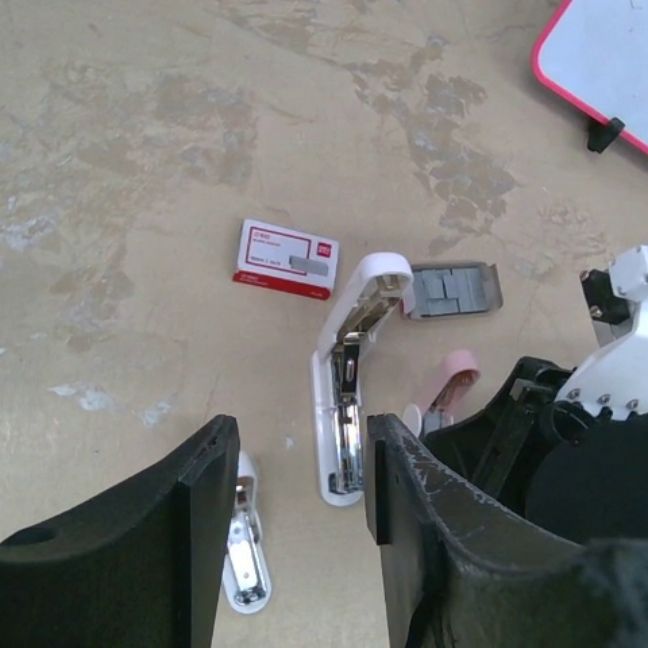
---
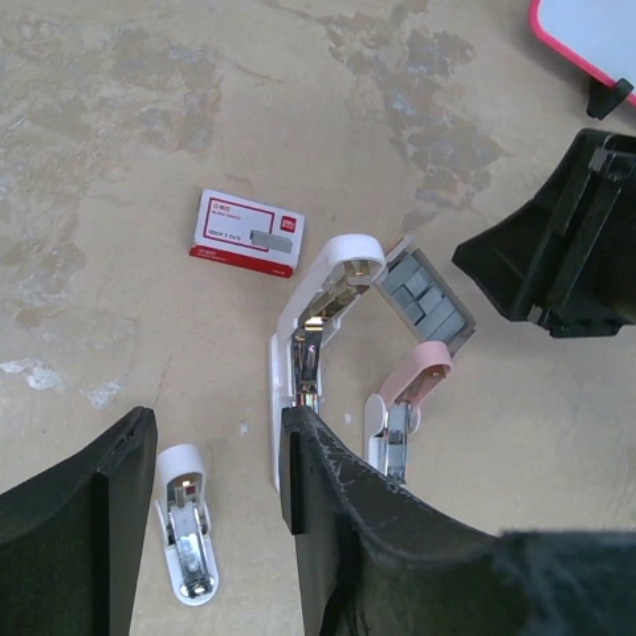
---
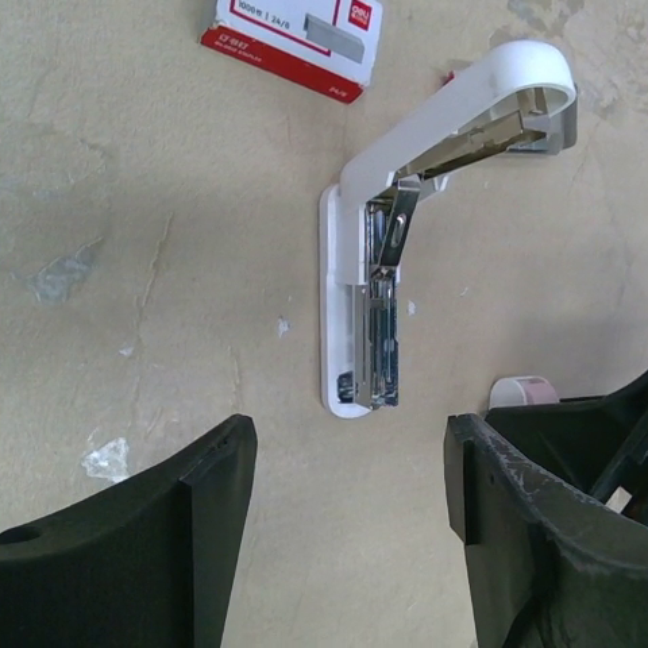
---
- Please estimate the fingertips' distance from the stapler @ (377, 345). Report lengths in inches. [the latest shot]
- Around 3.9 inches to the stapler @ (377, 345).
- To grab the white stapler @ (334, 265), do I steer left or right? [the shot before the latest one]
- That's right.
